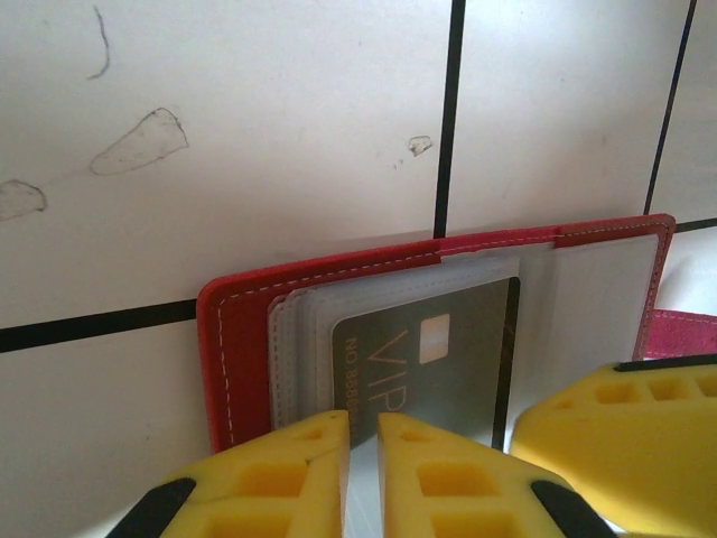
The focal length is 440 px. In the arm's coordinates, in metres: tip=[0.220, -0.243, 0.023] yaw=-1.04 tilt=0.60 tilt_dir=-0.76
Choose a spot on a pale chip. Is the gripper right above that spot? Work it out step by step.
Pale chip: at (435, 336)
Going straight down, the gripper lands at: (356, 426)
Gap right in the picture: about 0.021 m
Gap up in the picture: about 0.016 m
Picture right, in the arm's axes = (cos(yaw), sin(yaw)) = (cos(-1.04), sin(-1.04)) = (0.506, -0.862)
Picture up, in the arm's axes = (-sin(yaw), cos(yaw)) = (0.862, 0.506)
Move = gap right * picture right + gap up * picture up = 0.021 * (0.506, -0.862) + 0.016 * (0.862, 0.506) = (0.024, -0.010) m
Goal = tip + move = (0.220, -0.243) + (0.024, -0.010) = (0.244, -0.253) m
Distance to move = sqrt(0.024^2 + (-0.010)^2) = 0.026 m
Lined up (within 0.02 m)? 0.026 >= 0.02, so no
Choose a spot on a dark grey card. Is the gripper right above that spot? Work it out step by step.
Dark grey card: at (448, 381)
Going straight down, the gripper lands at: (356, 426)
Gap right in the picture: about 0.026 m
Gap up in the picture: about 0.003 m
Picture right, in the arm's axes = (cos(yaw), sin(yaw)) = (cos(-1.04), sin(-1.04)) = (0.506, -0.862)
Picture up, in the arm's axes = (-sin(yaw), cos(yaw)) = (0.862, 0.506)
Move = gap right * picture right + gap up * picture up = 0.026 * (0.506, -0.862) + 0.003 * (0.862, 0.506) = (0.016, -0.021) m
Goal = tip + move = (0.220, -0.243) + (0.016, -0.021) = (0.236, -0.264) m
Distance to move = sqrt(0.016^2 + (-0.021)^2) = 0.026 m
Lined up (within 0.02 m)? 0.026 >= 0.02, so no
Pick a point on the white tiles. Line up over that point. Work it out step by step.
White tiles: at (280, 67)
Going straight down, the gripper lands at: (356, 426)
Gap right in the picture: about -0.009 m
Gap up in the picture: about 0.071 m
Picture right, in the arm's axes = (cos(yaw), sin(yaw)) = (cos(-1.04), sin(-1.04)) = (0.506, -0.862)
Picture up, in the arm's axes = (-sin(yaw), cos(yaw)) = (0.862, 0.506)
Move = gap right * picture right + gap up * picture up = -0.009 * (0.506, -0.862) + 0.071 * (0.862, 0.506) = (0.057, 0.044) m
Goal = tip + move = (0.220, -0.243) + (0.057, 0.044) = (0.277, -0.199) m
Distance to move = sqrt(0.057^2 + 0.044^2) = 0.072 m
Lined up before the move (within 0.02 m)? 0.072 >= 0.02, so no
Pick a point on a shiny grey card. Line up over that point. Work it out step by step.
Shiny grey card: at (448, 359)
Going straight down, the gripper lands at: (356, 426)
Gap right in the picture: about 0.026 m
Gap up in the picture: about 0.009 m
Picture right, in the arm's axes = (cos(yaw), sin(yaw)) = (cos(-1.04), sin(-1.04)) = (0.506, -0.862)
Picture up, in the arm's axes = (-sin(yaw), cos(yaw)) = (0.862, 0.506)
Move = gap right * picture right + gap up * picture up = 0.026 * (0.506, -0.862) + 0.009 * (0.862, 0.506) = (0.021, -0.018) m
Goal = tip + move = (0.220, -0.243) + (0.021, -0.018) = (0.241, -0.261) m
Distance to move = sqrt(0.021^2 + (-0.018)^2) = 0.028 m
Lined up before the move (within 0.02 m)? 0.028 >= 0.02, so no
